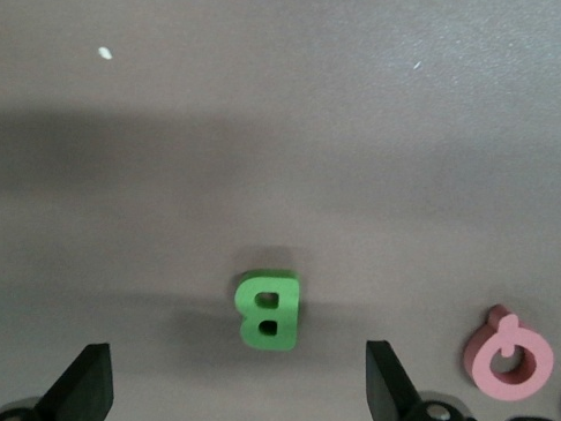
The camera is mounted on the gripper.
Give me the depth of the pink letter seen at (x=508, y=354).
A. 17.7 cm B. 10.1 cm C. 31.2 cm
A. 17.7 cm
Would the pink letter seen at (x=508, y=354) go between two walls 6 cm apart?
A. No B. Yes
B. Yes
